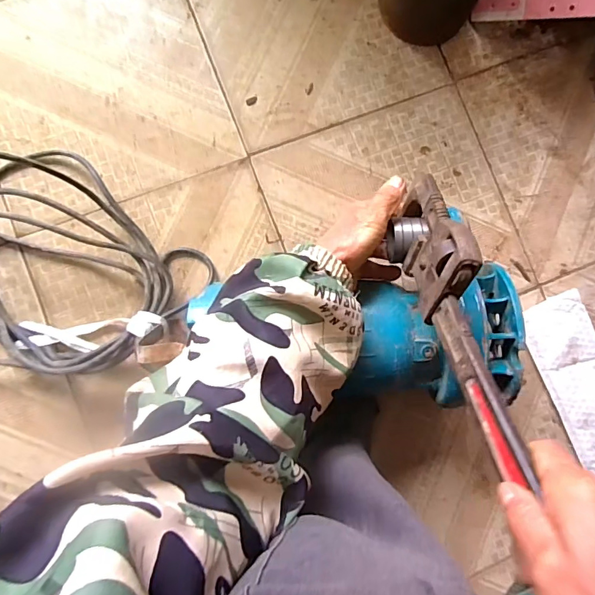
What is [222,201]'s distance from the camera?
576mm

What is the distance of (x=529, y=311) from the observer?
564 millimetres

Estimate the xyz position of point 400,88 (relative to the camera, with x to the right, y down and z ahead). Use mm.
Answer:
(143, -289, 570)

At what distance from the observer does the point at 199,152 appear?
1.891 ft

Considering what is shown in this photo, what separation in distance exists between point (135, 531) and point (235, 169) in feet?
1.451

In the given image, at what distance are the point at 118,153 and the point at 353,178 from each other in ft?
1.005

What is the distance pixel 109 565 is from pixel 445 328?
0.905 feet

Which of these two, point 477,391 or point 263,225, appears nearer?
point 477,391

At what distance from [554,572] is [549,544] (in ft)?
0.044

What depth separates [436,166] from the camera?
0.569m

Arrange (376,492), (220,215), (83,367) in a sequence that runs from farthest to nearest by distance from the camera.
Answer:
1. (220,215)
2. (83,367)
3. (376,492)

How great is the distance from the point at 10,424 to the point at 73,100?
41.4 cm

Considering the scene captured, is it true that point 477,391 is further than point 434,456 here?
No

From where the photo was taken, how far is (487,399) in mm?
314

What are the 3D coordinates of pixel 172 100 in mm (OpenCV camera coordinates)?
(-162, -264, 577)

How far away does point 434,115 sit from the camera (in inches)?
22.41

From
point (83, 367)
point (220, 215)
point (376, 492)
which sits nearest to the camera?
point (376, 492)

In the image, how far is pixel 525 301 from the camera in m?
0.571

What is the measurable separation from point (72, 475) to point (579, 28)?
76.9 centimetres

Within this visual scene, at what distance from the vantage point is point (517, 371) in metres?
0.423

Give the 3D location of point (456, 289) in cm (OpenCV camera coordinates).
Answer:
(13.5, -0.9, 36.3)

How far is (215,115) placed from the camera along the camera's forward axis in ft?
1.894

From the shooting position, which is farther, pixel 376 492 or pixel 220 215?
pixel 220 215
